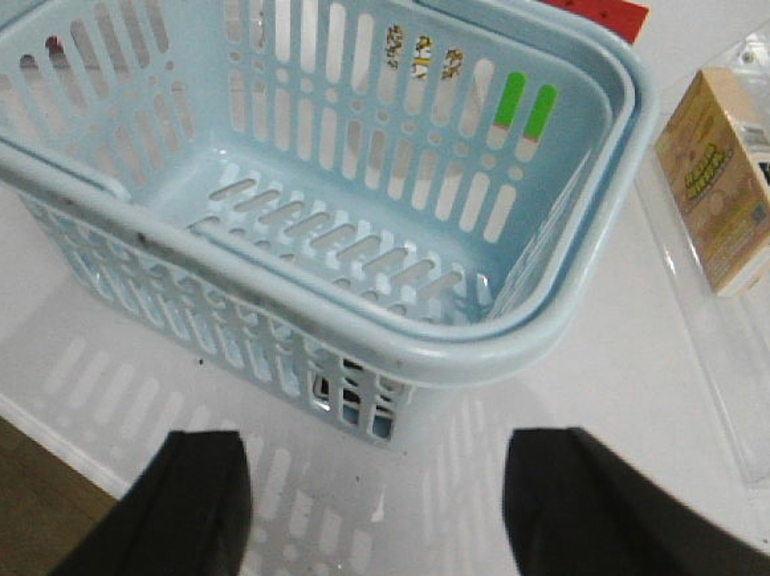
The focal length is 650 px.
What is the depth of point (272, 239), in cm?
47.1
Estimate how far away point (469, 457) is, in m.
0.398
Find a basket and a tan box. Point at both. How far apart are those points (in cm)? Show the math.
Basket: at (358, 199), depth ≈ 48.6 cm
Tan box: at (726, 175), depth ≈ 45.7 cm
Offset across the image ≈ 25.6 cm
Depth offset = 48.6 − 45.7 = 2.9 cm
Total distance = √(offset across the image² + depth offset²) = √(25.6² + 2.9²) = 25.8 cm
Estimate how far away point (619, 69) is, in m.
0.322
